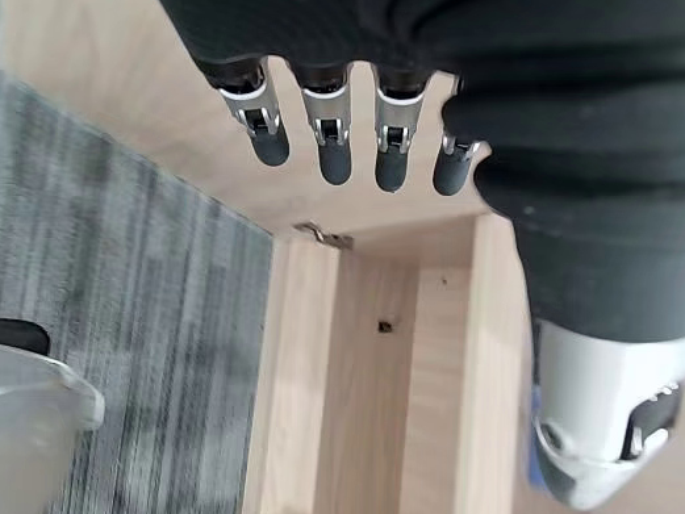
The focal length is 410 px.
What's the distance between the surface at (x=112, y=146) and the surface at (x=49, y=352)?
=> Straight line: 27.3 centimeters.
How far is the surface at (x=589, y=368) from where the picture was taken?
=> Depth: 5.7 centimeters.
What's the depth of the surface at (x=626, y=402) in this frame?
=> 5.7 centimeters.
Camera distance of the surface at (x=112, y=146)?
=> Its depth is about 56.8 centimeters.
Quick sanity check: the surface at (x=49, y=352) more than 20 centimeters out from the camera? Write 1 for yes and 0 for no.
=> 1
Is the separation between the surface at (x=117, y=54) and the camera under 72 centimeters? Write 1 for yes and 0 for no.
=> 1
